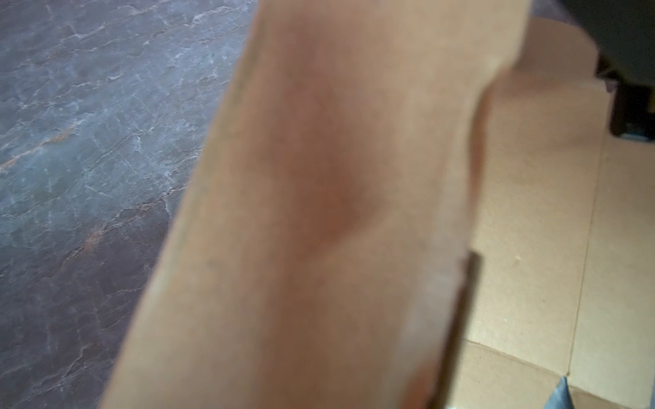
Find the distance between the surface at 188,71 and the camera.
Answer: I'd say 21.4 cm.
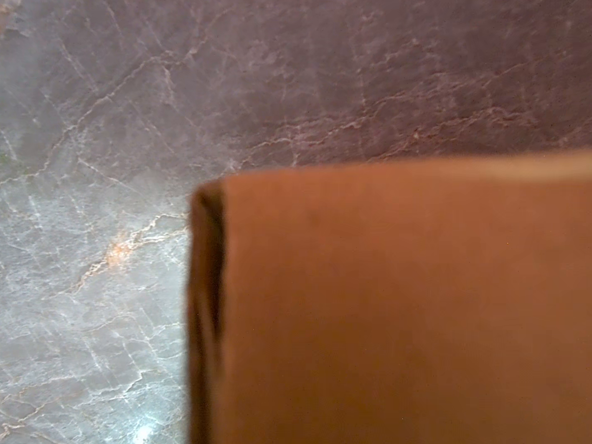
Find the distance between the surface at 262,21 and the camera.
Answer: I'd say 10.8 cm.
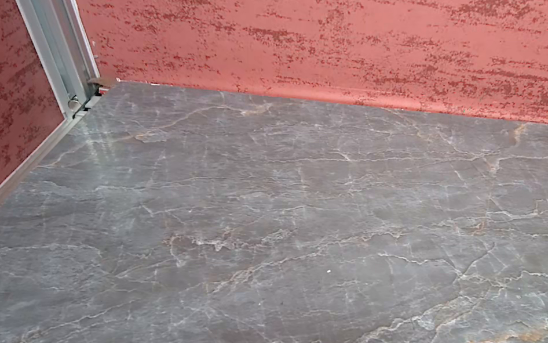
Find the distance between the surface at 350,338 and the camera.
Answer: I'd say 21.8 cm.
